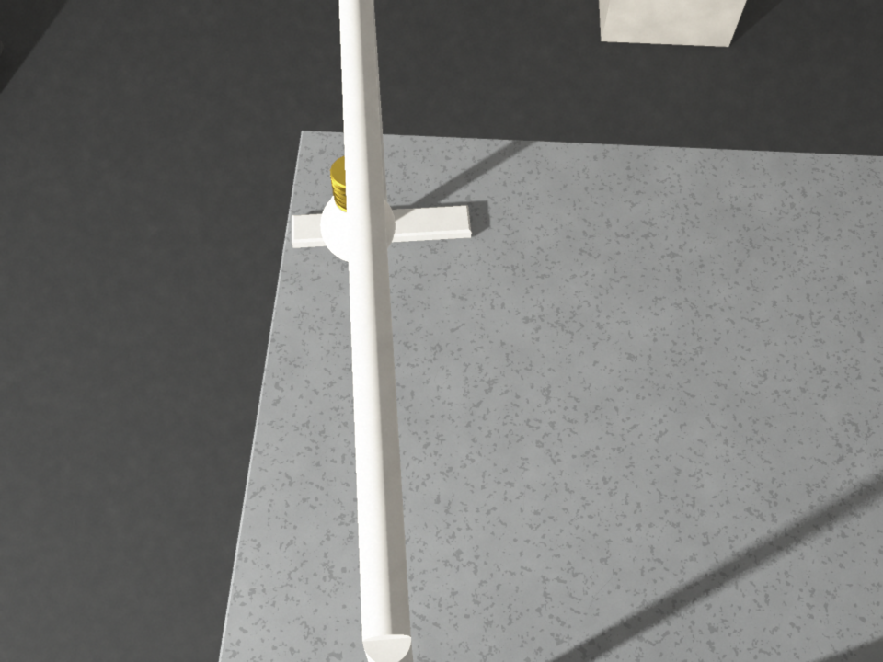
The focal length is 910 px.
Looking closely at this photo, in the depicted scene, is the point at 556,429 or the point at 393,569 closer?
the point at 393,569

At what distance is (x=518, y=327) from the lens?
782 mm

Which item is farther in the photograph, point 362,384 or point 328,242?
point 328,242

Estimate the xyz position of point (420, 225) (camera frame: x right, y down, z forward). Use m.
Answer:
(-0.019, -0.095, 0.817)

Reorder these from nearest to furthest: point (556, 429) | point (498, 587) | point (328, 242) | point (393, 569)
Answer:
1. point (393, 569)
2. point (328, 242)
3. point (498, 587)
4. point (556, 429)

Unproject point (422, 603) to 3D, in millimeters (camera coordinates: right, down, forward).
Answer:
(-14, 201, 670)

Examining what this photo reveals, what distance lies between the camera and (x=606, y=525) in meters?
0.699

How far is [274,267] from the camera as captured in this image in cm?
191.9

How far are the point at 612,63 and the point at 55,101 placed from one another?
1324mm

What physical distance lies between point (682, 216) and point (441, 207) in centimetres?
22.2

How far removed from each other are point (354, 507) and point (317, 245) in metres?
0.244

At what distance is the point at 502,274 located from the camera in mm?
807

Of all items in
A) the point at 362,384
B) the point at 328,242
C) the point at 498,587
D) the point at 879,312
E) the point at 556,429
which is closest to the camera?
the point at 362,384

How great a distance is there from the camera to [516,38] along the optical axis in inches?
88.47

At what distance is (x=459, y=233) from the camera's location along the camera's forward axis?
81.7cm

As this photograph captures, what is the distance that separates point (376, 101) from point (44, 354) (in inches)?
65.48

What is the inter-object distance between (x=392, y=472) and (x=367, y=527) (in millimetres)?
18

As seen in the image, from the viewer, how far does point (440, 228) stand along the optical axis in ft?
2.677

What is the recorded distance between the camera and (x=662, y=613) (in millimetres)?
668

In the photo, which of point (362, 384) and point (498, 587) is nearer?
point (362, 384)

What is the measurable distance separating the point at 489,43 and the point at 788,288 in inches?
62.70

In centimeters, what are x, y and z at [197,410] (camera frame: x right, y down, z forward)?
(-47.2, 15.4, 175.9)

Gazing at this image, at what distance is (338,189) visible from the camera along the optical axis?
0.348m
